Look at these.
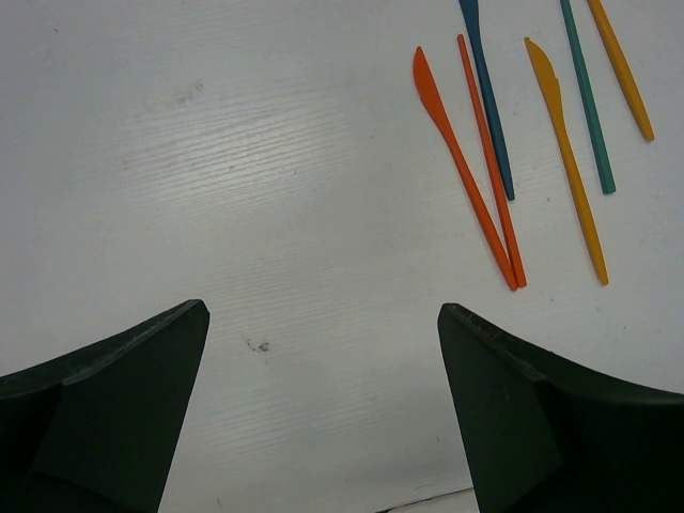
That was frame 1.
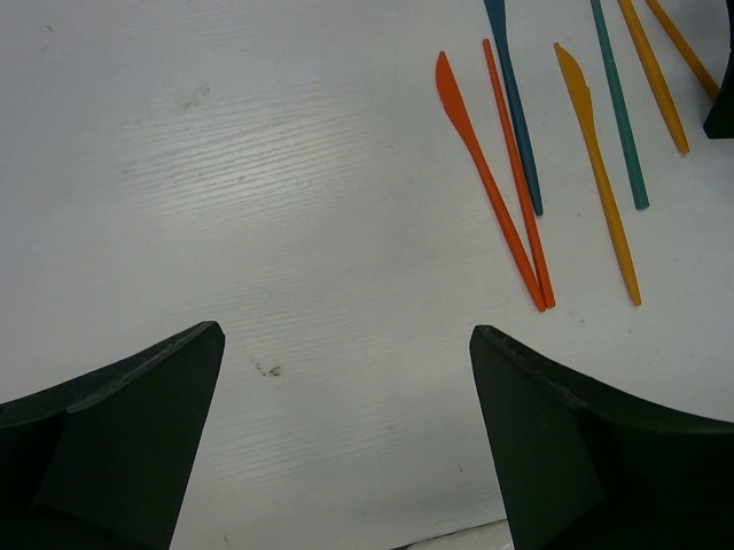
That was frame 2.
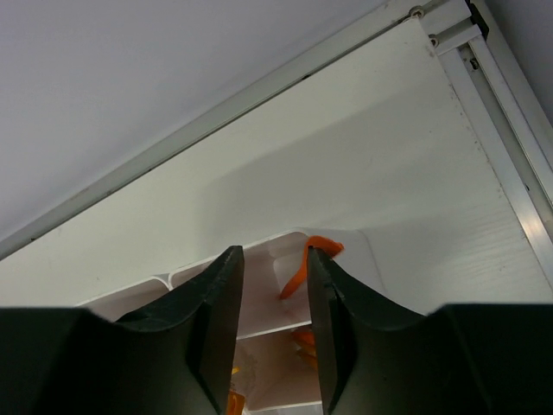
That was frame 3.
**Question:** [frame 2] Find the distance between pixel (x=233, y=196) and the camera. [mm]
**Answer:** 292

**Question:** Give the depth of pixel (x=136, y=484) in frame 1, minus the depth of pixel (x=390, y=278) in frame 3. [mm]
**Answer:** -173

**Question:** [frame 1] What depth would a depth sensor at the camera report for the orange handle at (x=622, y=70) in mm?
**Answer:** 298

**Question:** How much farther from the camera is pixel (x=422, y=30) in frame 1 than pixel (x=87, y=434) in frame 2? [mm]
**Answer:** 218

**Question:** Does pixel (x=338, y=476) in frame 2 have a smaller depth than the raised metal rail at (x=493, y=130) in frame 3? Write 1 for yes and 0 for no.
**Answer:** 0

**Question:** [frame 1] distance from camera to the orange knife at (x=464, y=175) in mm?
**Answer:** 296

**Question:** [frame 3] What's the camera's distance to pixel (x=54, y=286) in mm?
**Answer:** 466

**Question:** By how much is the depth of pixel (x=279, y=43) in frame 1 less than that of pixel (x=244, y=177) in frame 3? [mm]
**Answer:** 45

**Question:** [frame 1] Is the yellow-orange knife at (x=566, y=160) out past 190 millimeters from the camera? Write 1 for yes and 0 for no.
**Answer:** 1

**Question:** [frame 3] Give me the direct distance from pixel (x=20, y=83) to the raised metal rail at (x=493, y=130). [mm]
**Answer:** 364

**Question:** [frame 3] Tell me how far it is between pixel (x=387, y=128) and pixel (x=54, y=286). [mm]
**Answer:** 472

